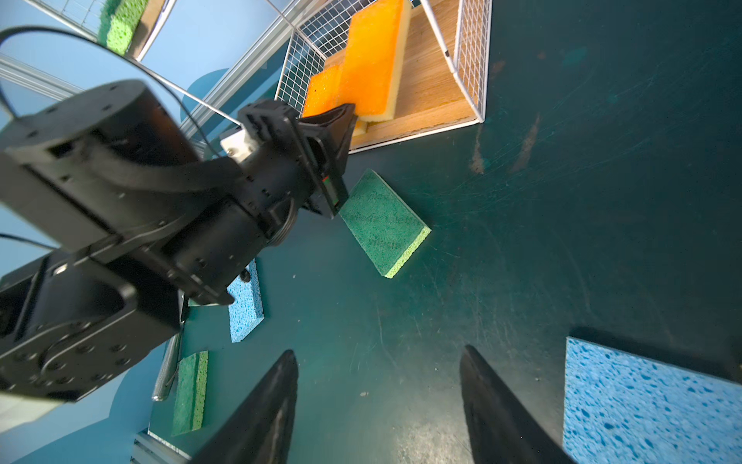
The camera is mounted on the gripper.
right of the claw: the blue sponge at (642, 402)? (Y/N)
Y.

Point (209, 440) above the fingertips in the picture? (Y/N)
N.

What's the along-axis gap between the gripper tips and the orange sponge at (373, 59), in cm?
24.2 cm.

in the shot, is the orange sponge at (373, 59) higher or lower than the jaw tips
Higher.

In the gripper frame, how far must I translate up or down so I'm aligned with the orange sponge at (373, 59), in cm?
10.4 cm up.

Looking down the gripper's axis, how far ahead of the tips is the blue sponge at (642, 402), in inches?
1.3 in.

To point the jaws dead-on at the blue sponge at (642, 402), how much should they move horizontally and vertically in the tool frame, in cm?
16.3 cm right and 7.6 cm down.

